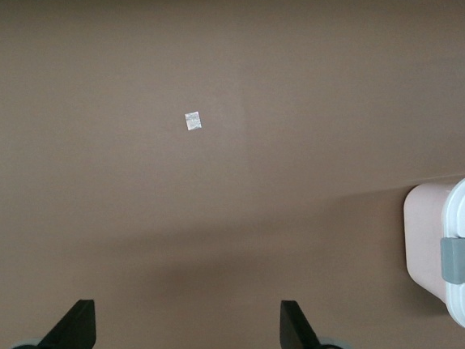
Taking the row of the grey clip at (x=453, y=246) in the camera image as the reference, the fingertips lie below it.
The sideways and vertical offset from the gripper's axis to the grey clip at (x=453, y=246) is 35.5 centimeters right and 4.3 centimeters down.
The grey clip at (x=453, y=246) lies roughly 44.9 centimeters from the fingertips.
